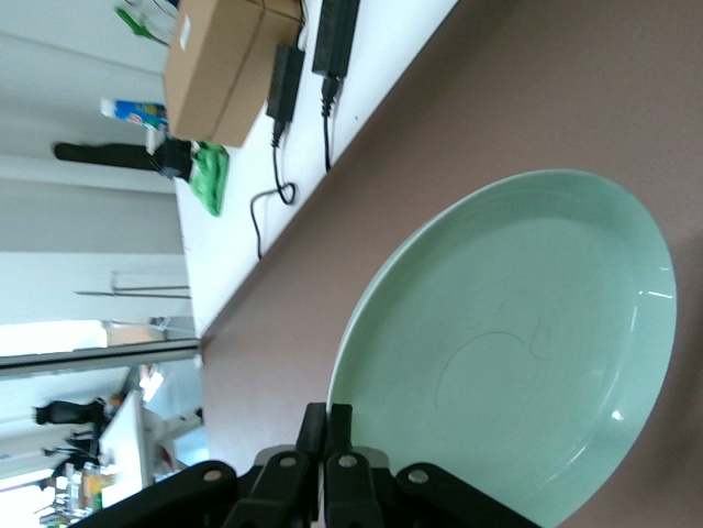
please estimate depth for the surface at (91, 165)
about 199.3 centimetres
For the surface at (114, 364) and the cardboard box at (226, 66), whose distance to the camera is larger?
the surface at (114, 364)
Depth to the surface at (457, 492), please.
about 10.3 centimetres
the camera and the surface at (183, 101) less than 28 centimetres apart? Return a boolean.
false
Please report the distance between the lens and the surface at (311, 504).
about 12.4 centimetres
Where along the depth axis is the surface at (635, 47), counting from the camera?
about 27.1 centimetres
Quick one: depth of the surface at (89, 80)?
about 180.5 centimetres
